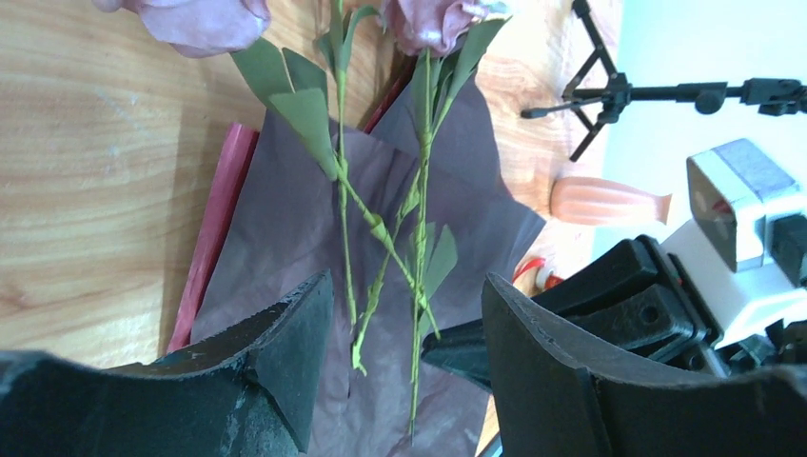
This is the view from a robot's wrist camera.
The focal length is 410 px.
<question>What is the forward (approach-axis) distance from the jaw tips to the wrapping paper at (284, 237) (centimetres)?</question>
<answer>Approx. 3.2 centimetres.</answer>
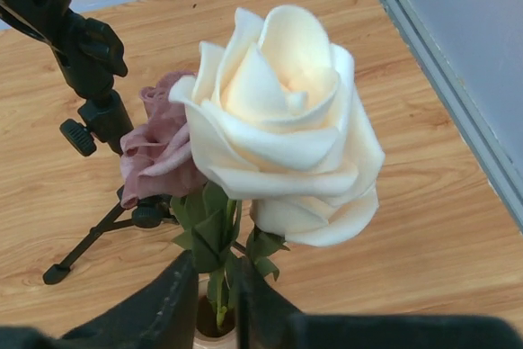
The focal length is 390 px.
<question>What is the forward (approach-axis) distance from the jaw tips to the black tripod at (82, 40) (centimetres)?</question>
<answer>Approx. 7.7 centimetres.</answer>
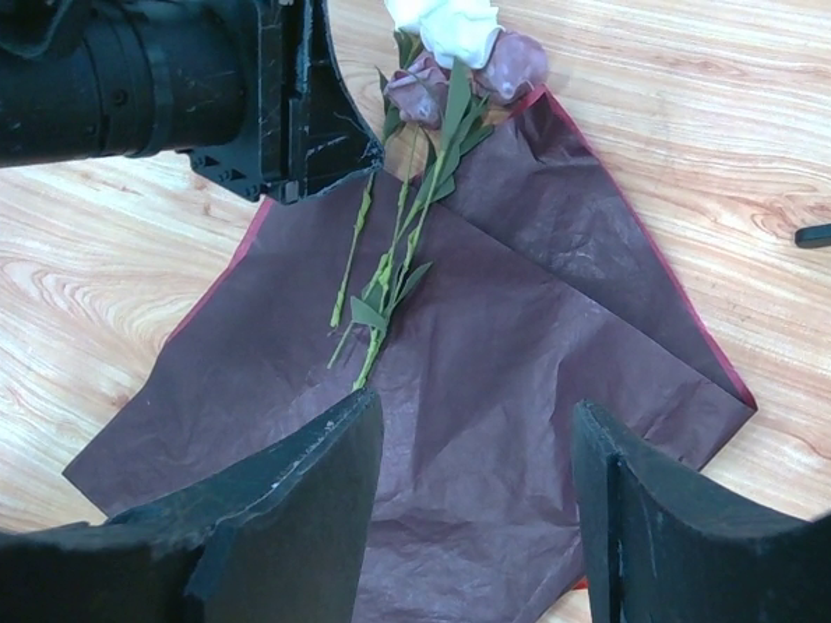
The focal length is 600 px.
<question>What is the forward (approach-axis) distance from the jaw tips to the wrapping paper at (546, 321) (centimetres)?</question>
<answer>Approx. 11.8 centimetres.</answer>
